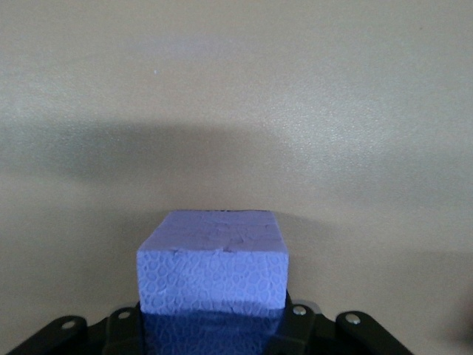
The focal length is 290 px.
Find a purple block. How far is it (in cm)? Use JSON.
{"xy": [205, 260], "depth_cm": 11.0}
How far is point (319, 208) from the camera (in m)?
0.168
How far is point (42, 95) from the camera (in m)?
0.158
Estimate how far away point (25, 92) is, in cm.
15.8
